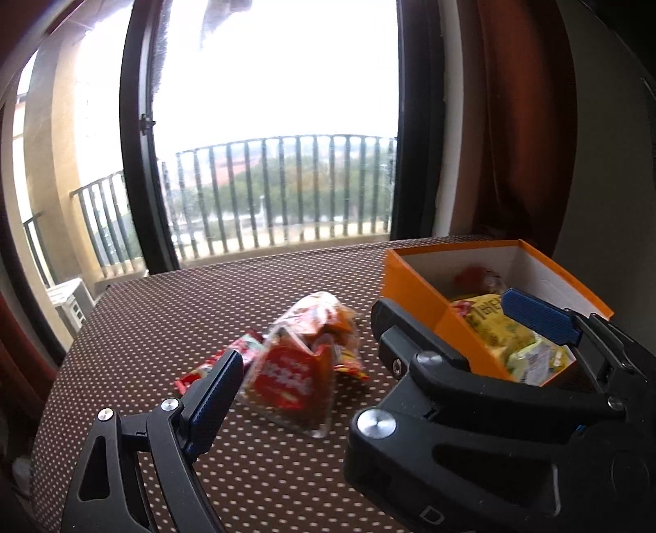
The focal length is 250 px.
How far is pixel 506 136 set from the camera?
0.45 meters

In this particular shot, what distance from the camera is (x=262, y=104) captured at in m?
0.49

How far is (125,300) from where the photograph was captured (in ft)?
1.36

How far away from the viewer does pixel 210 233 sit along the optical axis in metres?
0.65

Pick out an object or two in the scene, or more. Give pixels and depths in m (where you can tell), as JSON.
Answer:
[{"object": "balcony railing", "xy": [279, 185], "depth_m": 0.639}, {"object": "yellow bag", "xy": [498, 328], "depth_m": 0.228}, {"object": "dark red curtain", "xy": [521, 123], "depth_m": 0.398}, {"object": "orange box", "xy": [414, 283], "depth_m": 0.260}, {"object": "red packet", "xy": [209, 366]}]

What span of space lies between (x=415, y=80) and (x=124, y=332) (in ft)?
2.86

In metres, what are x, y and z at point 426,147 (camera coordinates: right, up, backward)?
(0.261, 0.385, -0.599)

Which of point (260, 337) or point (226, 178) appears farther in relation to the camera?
point (226, 178)

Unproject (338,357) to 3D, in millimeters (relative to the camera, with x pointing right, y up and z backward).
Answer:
(7, -79, -275)

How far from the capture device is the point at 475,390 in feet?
0.21

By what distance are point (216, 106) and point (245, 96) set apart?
0.07 metres

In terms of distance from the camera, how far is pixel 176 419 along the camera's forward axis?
0.06 metres

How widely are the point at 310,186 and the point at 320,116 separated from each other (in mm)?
199

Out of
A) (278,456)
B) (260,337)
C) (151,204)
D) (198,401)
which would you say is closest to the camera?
(198,401)

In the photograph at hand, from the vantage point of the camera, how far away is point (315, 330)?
0.29m

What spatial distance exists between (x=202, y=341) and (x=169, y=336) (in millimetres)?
67

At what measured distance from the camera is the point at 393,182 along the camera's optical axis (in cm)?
70.7

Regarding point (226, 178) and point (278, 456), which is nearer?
point (278, 456)
